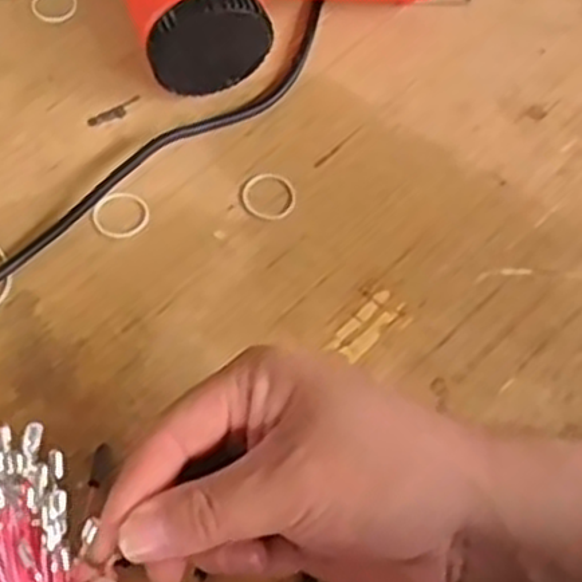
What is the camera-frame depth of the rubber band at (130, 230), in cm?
51.0
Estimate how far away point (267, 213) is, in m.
0.512
